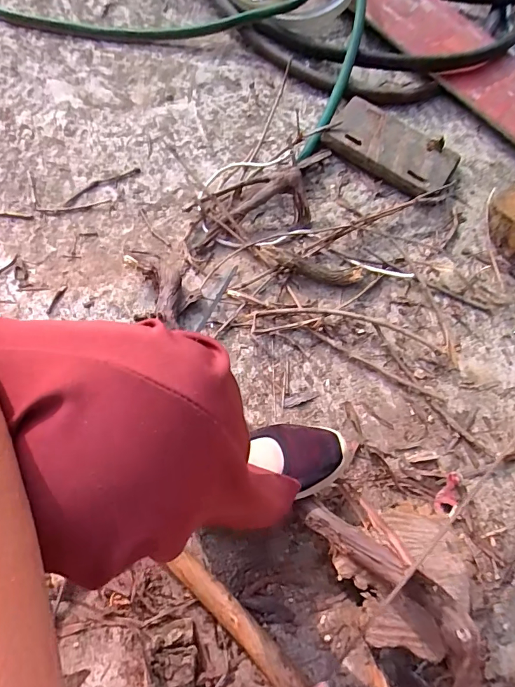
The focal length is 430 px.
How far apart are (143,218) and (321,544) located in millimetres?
605

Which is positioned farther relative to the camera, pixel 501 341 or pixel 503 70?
pixel 503 70

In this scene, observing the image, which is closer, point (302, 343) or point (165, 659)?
point (165, 659)

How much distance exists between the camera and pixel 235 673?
53.7cm

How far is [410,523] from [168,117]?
829mm

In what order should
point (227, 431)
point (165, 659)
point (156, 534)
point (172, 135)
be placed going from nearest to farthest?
point (156, 534) → point (227, 431) → point (165, 659) → point (172, 135)

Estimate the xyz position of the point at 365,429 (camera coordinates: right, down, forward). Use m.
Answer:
(0.165, 0.131, 0.658)

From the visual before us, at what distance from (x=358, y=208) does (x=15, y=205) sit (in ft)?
2.01

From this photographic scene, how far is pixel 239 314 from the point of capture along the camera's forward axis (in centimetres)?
70.1

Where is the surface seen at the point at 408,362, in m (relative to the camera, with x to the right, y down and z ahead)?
(0.245, 0.032, 0.701)

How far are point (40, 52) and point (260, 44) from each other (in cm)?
45.9

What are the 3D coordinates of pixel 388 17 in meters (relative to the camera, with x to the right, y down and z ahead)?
(0.295, -0.736, 0.974)

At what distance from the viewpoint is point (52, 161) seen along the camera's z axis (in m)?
0.79

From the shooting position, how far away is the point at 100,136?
829 millimetres

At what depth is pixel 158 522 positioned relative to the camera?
0.456 ft

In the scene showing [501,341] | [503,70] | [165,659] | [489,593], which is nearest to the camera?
[165,659]

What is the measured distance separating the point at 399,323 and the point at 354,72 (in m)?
0.58

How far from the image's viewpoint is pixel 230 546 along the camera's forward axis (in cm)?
59.0

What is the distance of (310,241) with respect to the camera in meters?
0.76

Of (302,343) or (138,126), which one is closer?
(302,343)

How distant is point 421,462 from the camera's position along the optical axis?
639 mm

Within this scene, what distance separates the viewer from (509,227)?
0.75m

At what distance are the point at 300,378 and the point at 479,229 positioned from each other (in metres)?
0.46
